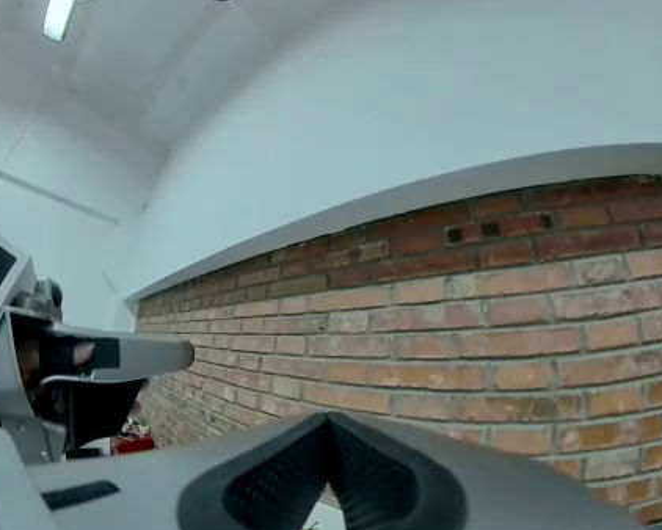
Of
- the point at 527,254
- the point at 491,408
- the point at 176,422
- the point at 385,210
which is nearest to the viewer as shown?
the point at 491,408

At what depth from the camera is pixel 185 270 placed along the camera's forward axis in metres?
0.914

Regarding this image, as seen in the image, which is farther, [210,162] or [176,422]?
[210,162]

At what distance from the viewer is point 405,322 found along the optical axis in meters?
0.473

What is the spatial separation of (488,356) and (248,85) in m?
1.853

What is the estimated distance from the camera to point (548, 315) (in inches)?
12.89

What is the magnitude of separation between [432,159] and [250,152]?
28.11 inches

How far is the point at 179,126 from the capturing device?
2.000 m

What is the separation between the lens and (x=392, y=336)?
0.477 meters

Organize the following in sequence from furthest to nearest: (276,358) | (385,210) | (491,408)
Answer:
(276,358), (385,210), (491,408)

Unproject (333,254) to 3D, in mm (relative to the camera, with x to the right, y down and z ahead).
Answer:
(6, -28, 645)

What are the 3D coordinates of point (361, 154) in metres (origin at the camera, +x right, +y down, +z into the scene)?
(0.068, -0.250, 0.516)

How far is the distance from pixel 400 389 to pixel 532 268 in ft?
1.143

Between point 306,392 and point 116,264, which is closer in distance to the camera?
point 306,392

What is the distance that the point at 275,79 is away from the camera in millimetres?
1087

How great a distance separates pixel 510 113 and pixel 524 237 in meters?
0.237

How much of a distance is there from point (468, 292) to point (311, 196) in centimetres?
40.1

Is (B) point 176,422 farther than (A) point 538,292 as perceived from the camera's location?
Yes

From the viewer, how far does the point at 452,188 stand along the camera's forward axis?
16.65 inches

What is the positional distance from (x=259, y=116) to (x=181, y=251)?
69.4 centimetres

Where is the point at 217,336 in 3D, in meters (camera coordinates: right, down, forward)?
(-0.441, 0.269, 0.833)

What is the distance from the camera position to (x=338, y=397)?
1.606ft

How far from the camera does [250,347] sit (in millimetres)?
708
